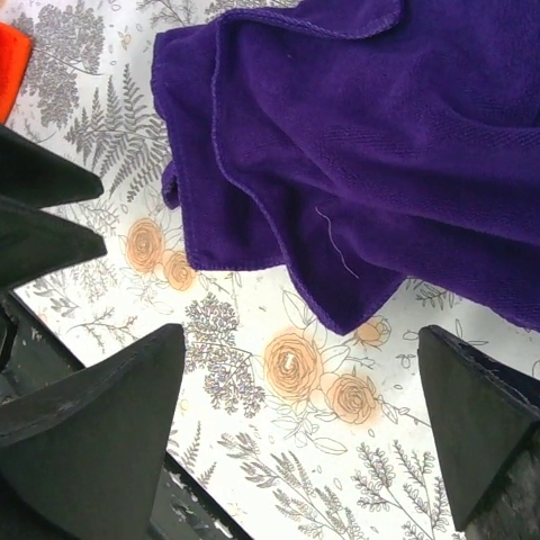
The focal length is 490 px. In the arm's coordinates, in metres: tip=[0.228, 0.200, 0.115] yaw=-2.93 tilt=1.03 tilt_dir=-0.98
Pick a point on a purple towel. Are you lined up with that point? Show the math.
Purple towel: pixel (465, 145)
Going straight down, the gripper lands at: (419, 318)
Error right in the image ≈ 0.034 m
Error up in the image ≈ 0.072 m
Image right, in the arm's axes = (cos(yaw), sin(yaw)) = (cos(-2.93), sin(-2.93)) = (-0.978, -0.210)
Image up, in the arm's axes = (-sin(yaw), cos(yaw)) = (0.210, -0.978)
Move = error right × image right + error up × image up = 0.034 × (-0.978, -0.210) + 0.072 × (0.210, -0.978) = (-0.018, -0.078) m
Goal = tip + move = (0.228, 0.200) + (-0.018, -0.078) = (0.210, 0.122) m
Length of the move = √((-0.018)² + (-0.078)²) = 0.080 m
Lined up (within 0.02 m)? 0.080 ≥ 0.02, so no
